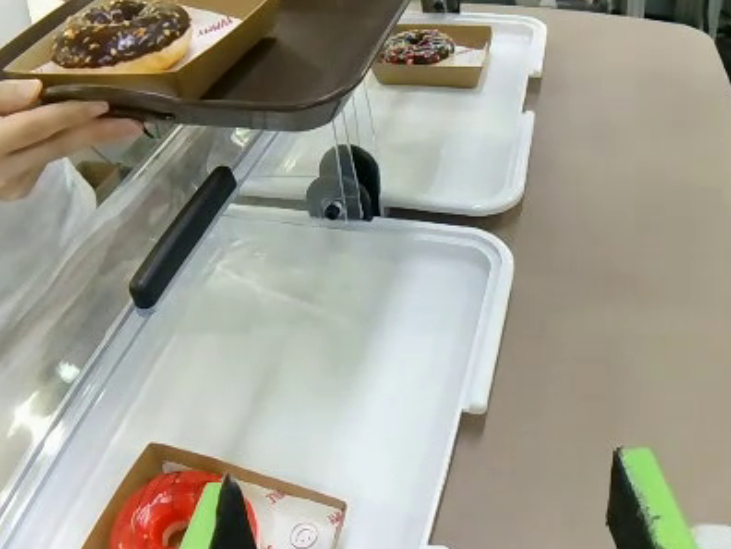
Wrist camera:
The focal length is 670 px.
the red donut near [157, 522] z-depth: 368 mm
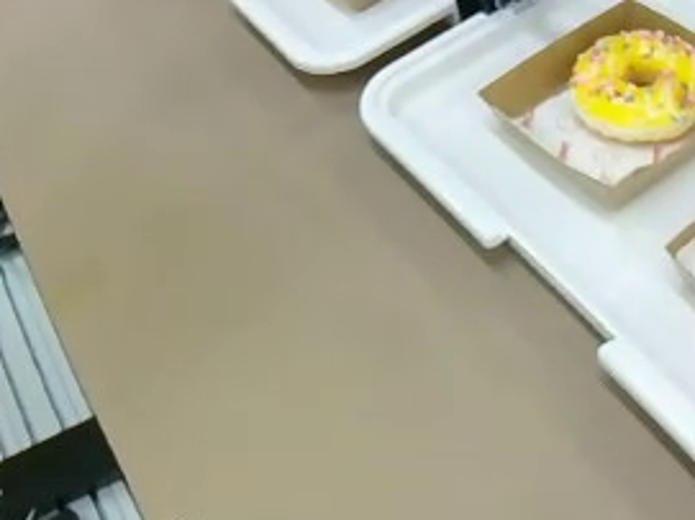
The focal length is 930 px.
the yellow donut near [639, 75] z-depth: 588 mm
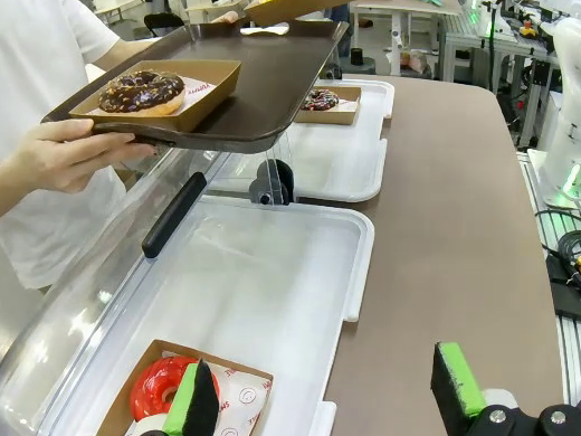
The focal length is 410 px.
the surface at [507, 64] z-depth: 2499 mm
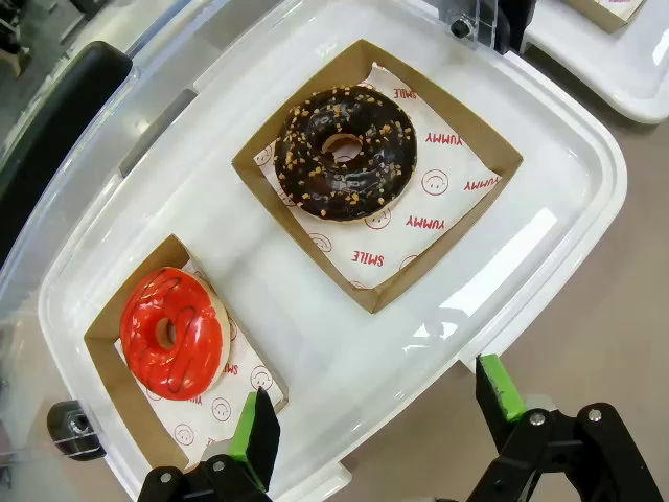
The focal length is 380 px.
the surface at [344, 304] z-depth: 249 mm
